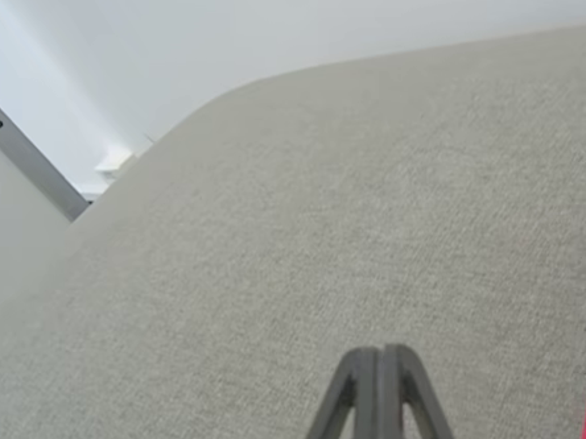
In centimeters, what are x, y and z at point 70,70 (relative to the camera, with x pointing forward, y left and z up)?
(101.1, 29.9, 19.7)

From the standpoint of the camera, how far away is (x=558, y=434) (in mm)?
165

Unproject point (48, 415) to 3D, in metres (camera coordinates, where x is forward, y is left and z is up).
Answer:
(0.360, 0.131, -0.106)

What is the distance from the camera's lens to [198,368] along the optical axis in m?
0.302

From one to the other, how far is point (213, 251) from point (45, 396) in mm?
124

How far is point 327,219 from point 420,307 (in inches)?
4.23

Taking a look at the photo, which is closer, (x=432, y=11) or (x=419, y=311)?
(x=419, y=311)

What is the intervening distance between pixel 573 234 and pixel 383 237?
9.3cm

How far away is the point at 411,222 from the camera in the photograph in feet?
0.963

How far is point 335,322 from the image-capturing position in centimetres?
26.6

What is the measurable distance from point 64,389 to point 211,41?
515 millimetres

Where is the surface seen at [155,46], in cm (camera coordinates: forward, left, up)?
(86.6, 15.8, 20.0)

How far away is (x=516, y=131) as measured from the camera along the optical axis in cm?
31.2

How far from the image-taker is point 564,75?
33.7 cm

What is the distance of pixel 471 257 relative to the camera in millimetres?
249

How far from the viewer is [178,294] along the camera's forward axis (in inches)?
14.71

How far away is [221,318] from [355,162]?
12.0 centimetres

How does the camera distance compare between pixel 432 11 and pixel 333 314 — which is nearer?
pixel 333 314

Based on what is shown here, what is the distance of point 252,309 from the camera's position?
0.314 m

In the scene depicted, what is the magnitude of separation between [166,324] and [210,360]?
6.1 centimetres
